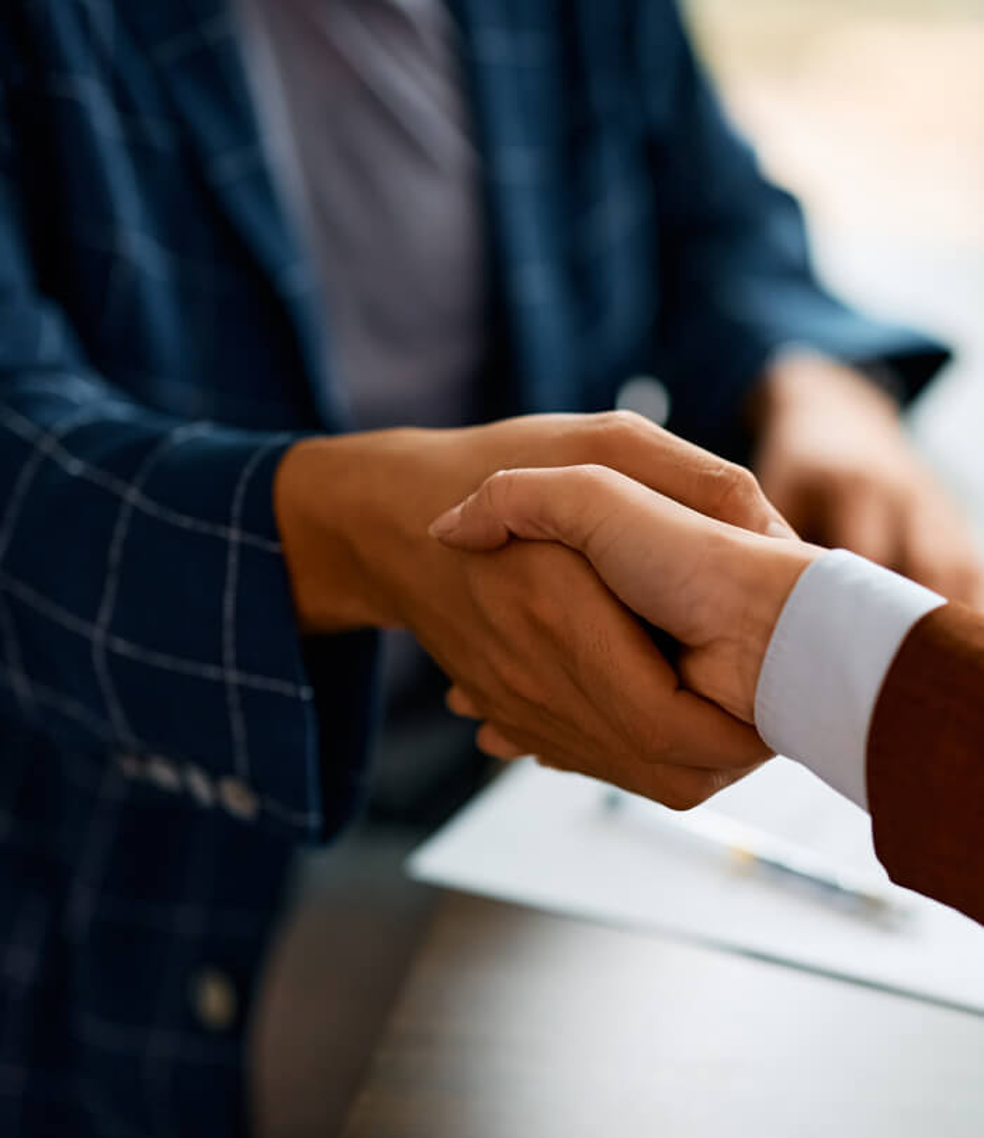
> how far away is the white shirt cuff from the camera in this shot
(in cm) Number only.
52.8
> What is the distance between the pen @ (785, 861) and the white shirt cuff @ (834, 665), measured point to point, in cm? Number only.
17.8
> Guess the length of the pen. (in cm) Number only.
12.8
